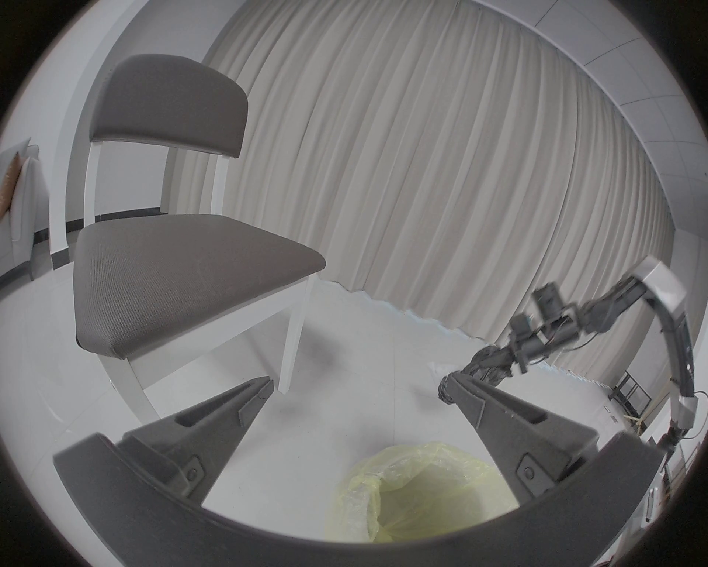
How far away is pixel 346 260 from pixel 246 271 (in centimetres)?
113.2

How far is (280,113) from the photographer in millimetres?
1069

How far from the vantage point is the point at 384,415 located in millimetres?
564

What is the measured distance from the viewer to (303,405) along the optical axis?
1.687 feet

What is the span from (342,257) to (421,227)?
1.885ft

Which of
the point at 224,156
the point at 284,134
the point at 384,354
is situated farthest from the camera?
the point at 284,134

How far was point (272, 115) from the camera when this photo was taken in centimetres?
106.8

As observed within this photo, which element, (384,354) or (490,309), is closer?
(384,354)

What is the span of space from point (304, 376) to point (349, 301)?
2.273ft

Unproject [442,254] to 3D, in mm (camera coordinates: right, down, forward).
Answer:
(593, -201, 1199)

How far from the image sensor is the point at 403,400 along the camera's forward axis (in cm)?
64.7

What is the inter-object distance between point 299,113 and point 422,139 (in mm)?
879

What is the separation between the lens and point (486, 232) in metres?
1.10

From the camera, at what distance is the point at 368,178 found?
1152 millimetres

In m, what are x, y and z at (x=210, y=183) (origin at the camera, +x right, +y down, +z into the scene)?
(-1.217, -0.855, 1.262)

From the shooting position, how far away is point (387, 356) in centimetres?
86.6

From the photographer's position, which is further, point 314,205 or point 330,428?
point 314,205

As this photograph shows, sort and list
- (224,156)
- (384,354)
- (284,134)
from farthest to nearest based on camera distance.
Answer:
(284,134) > (384,354) > (224,156)

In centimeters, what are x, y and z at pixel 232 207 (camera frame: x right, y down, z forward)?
(-99.4, -63.5, 134.1)

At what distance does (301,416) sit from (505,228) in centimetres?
149.0

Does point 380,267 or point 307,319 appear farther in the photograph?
point 380,267

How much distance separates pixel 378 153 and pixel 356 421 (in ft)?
4.62

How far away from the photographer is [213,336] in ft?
0.64
